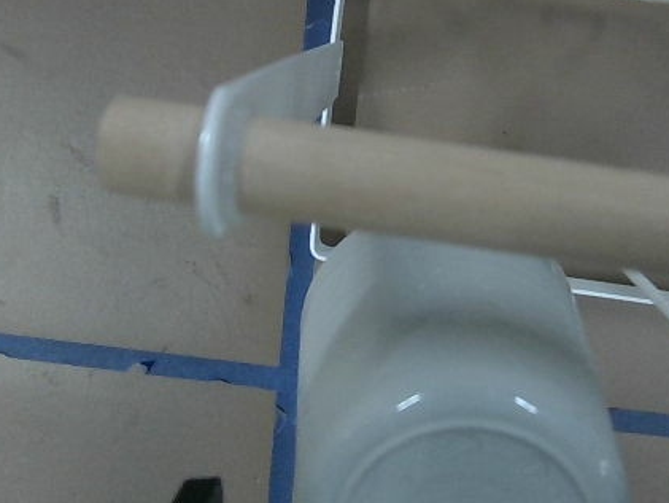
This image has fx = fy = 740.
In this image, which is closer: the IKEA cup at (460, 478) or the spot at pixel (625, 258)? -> the spot at pixel (625, 258)
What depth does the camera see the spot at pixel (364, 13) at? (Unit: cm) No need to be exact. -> 25 cm
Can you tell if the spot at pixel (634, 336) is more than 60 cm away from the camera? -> no
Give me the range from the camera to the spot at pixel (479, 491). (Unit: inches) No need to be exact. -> 5 in
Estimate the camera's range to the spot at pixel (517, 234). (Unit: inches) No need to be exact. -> 4 in
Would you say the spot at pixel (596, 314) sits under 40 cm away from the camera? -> yes
